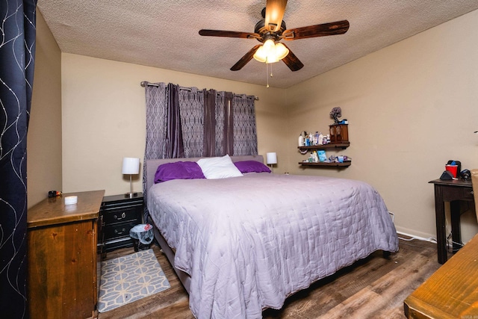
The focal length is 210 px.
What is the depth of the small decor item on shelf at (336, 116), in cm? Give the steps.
Edge pixels: (335, 106), (335, 123)
Actual span ≈ 26.5 cm
Span in pixels = 123 − 106 = 17 px
Distance from the camera = focal length × actual span / span in pixels = 210 × 26.5 / 17 = 327.4 cm
